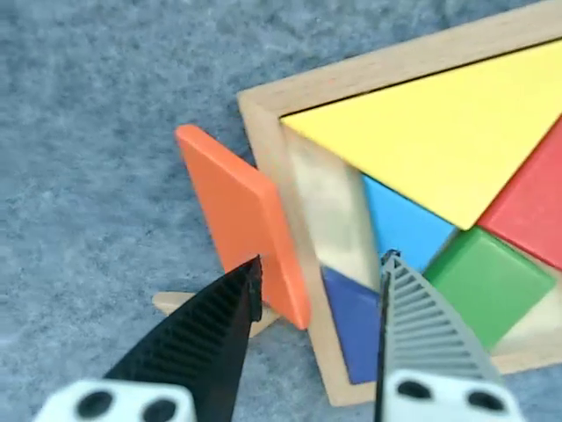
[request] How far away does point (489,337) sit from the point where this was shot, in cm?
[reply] 14
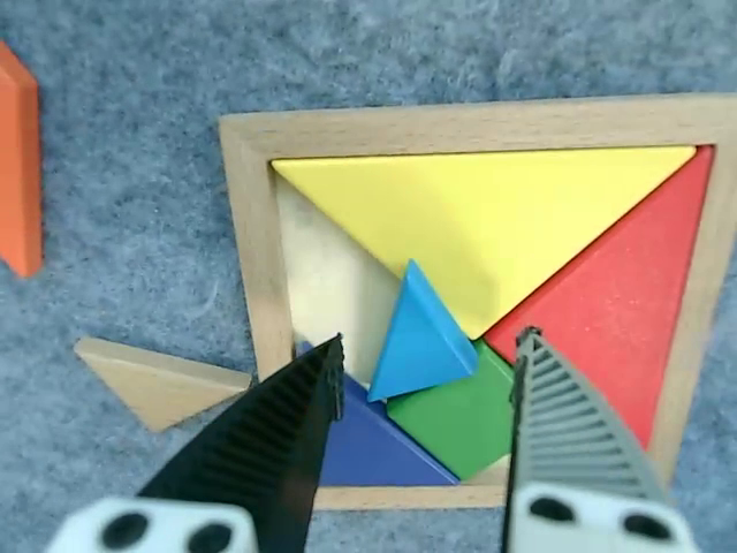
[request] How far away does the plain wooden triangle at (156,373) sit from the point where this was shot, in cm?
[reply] 14
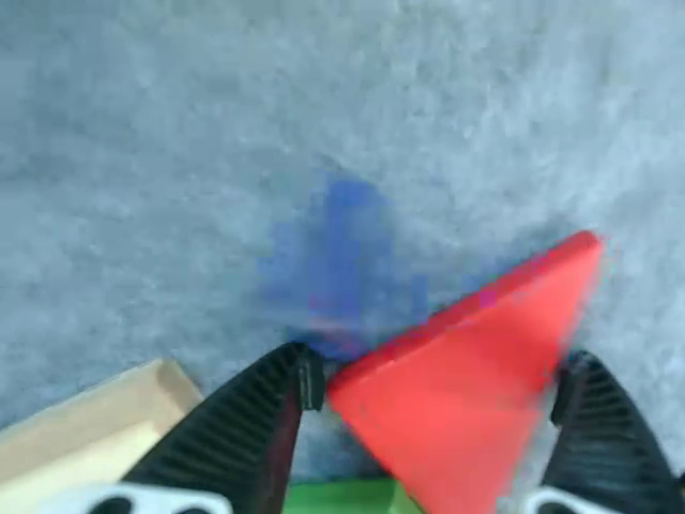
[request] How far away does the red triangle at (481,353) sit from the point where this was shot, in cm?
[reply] 11
